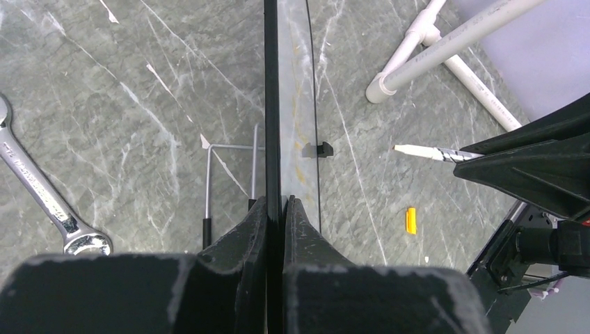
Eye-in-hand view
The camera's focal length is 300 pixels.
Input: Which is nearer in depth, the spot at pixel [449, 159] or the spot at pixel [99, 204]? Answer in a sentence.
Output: The nearer to the camera, of the spot at pixel [449, 159] and the spot at pixel [99, 204], is the spot at pixel [449, 159].
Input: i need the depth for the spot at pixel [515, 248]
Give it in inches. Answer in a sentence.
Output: The z-distance from the camera to the spot at pixel [515, 248] is 21.4 inches.
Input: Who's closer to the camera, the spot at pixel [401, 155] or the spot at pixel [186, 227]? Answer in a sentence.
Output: Weighing the spot at pixel [401, 155] against the spot at pixel [186, 227] for camera distance, the nearer is the spot at pixel [186, 227].
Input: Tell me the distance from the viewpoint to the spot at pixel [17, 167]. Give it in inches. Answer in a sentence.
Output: The spot at pixel [17, 167] is at a depth of 12.2 inches.
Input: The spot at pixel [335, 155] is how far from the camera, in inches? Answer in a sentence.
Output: Along the camera's viewing axis, the spot at pixel [335, 155] is 18.0 inches out.
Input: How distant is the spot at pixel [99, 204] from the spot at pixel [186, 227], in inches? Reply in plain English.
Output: Straight-line distance, the spot at pixel [186, 227] to the spot at pixel [99, 204]: 3.9 inches.
